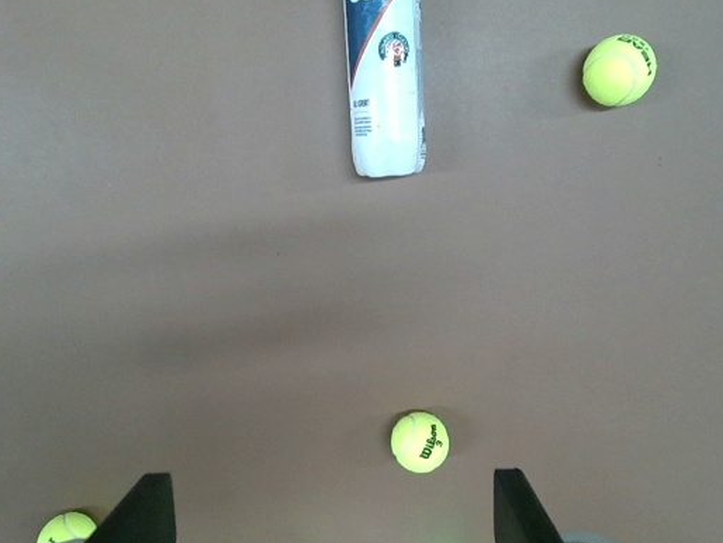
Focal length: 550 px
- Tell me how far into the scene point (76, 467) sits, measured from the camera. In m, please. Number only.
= 0.697
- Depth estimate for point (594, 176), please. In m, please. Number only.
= 0.594
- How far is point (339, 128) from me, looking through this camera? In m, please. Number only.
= 0.590
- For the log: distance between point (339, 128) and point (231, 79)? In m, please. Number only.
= 0.125
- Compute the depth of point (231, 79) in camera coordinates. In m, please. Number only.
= 0.579
